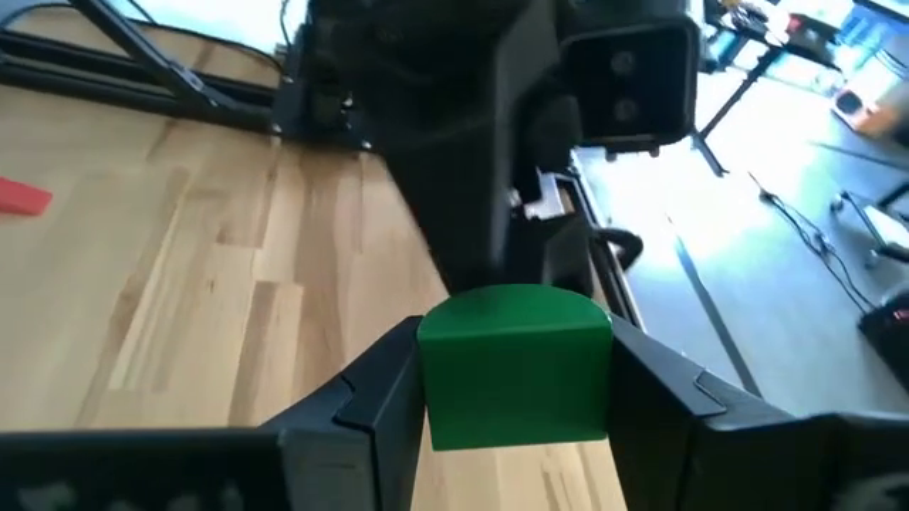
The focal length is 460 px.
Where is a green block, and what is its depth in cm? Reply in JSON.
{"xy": [514, 365], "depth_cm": 8.8}
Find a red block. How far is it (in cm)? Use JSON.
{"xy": [22, 198], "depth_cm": 40.9}
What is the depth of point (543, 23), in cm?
12.0
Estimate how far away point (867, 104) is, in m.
4.371
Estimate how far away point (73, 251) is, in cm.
40.4
